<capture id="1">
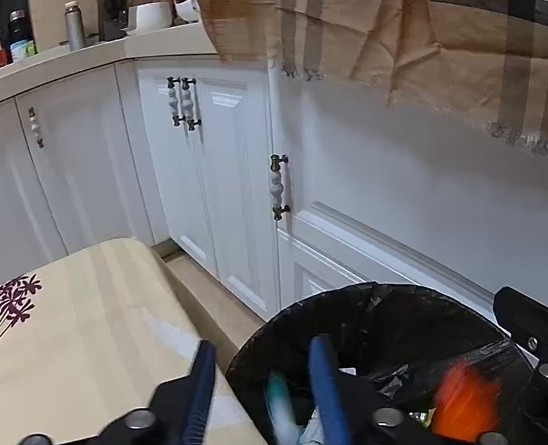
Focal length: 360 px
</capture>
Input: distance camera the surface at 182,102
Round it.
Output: 74 cm.
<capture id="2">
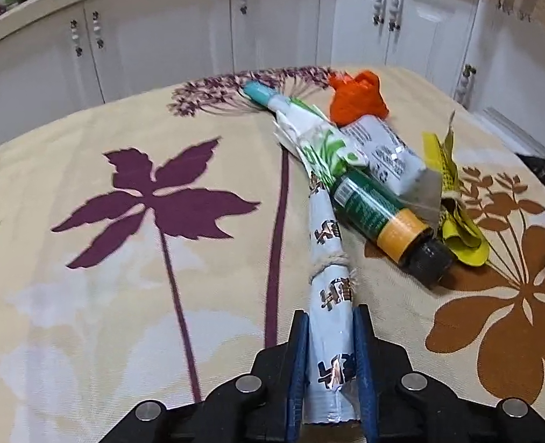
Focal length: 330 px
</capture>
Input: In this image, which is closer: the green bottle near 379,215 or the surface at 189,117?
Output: The green bottle near 379,215.
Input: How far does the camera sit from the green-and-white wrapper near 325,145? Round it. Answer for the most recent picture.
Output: 18 cm.
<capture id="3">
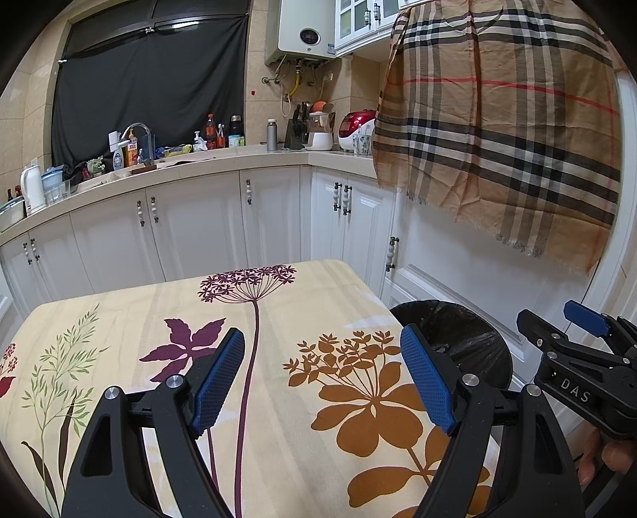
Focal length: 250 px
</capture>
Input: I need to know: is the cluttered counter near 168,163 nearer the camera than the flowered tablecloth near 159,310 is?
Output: No.
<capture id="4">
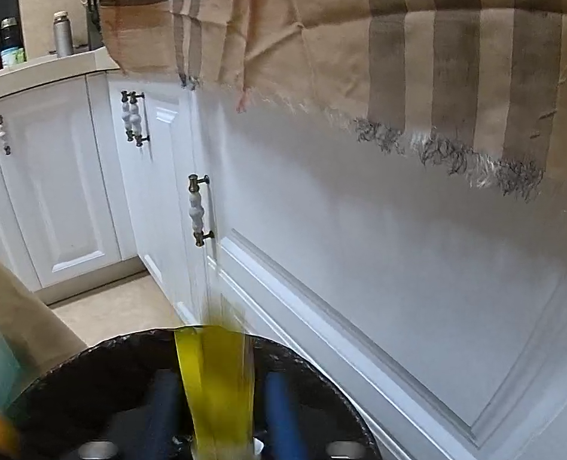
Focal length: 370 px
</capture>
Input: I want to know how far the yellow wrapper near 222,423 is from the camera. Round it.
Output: 9 cm.
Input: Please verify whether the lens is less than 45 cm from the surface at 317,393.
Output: Yes.
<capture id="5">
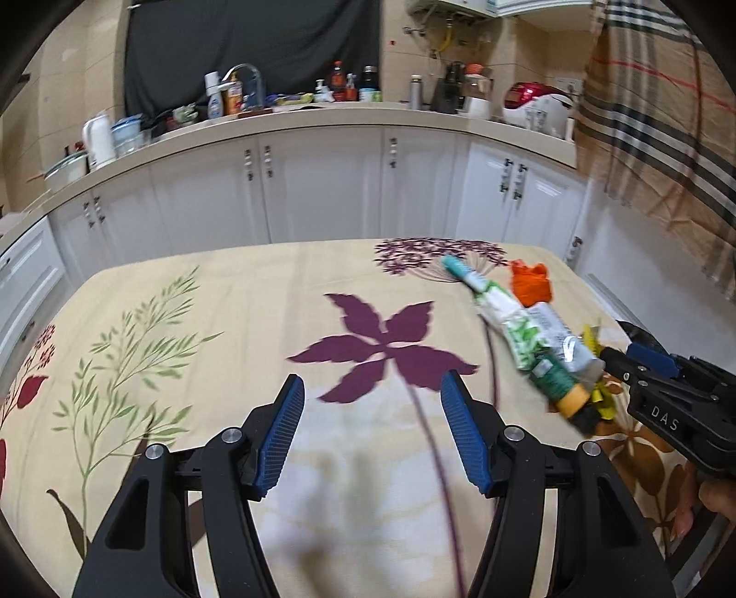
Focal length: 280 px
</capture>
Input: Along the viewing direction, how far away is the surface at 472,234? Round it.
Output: 107 cm.
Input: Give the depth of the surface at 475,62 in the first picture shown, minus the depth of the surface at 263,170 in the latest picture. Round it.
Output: -60 cm.
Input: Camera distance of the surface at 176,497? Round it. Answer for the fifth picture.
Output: 5 cm.
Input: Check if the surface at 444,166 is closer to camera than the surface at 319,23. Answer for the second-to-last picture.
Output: Yes.
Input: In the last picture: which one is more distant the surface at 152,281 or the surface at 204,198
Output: The surface at 204,198.
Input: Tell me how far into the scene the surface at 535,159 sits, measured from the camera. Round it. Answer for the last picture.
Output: 63 cm.
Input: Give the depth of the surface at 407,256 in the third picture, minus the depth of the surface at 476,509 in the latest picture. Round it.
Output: 59 cm.
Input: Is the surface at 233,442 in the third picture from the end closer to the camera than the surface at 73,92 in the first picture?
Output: Yes.
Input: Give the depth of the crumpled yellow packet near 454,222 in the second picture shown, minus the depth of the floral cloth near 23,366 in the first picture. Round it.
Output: -3 cm.
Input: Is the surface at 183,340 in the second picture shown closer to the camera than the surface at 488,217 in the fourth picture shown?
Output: Yes.
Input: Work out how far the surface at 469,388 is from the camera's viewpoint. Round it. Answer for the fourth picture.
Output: 24 cm.
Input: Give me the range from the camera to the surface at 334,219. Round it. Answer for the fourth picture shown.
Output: 34 cm.
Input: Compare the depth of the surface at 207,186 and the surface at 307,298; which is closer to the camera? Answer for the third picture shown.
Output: The surface at 307,298.
